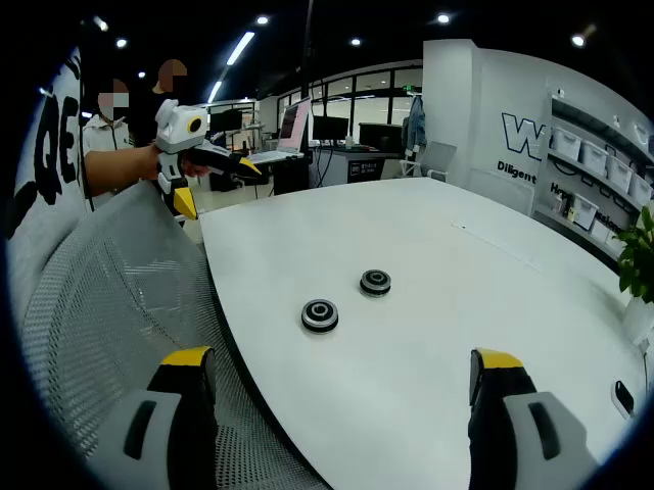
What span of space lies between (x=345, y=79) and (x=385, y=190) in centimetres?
423.1

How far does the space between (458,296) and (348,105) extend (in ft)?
14.875

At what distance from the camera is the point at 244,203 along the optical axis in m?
0.610

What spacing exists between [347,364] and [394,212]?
18.27 inches

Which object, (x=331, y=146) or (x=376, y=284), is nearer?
(x=376, y=284)

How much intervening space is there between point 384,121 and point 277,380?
4.036 meters

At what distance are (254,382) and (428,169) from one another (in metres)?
2.579

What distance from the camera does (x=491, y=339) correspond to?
0.213 meters

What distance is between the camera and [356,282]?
12.42 inches

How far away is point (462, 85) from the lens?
62.29 inches

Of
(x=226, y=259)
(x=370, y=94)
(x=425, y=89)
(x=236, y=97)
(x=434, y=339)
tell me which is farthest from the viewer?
(x=236, y=97)

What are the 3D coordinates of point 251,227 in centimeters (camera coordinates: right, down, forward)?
(-19.3, -5.3, 46.5)

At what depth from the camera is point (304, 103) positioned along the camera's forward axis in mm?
704

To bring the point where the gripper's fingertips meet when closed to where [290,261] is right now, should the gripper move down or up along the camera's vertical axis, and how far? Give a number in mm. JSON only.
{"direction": "up", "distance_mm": 43}

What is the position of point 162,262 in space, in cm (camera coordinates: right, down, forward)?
(-22.0, 1.6, 20.9)

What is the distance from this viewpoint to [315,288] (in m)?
0.302

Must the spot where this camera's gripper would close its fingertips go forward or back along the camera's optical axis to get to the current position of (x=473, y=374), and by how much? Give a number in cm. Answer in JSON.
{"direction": "back", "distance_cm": 4.9}

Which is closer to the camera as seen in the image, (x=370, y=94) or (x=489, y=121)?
(x=489, y=121)

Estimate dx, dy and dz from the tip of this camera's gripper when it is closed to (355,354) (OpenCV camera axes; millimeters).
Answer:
(15, 49, 85)

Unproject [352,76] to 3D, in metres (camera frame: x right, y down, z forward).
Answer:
(0.307, -3.509, 3.299)

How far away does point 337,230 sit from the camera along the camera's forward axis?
18.22 inches

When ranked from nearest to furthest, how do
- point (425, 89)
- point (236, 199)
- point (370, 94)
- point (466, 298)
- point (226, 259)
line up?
point (466, 298) < point (226, 259) < point (425, 89) < point (236, 199) < point (370, 94)

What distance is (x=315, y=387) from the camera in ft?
0.574

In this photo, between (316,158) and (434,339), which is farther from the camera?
(316,158)

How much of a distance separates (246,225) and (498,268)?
0.566 m

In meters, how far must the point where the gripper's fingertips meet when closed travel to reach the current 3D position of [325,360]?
0.094

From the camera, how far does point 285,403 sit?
157mm
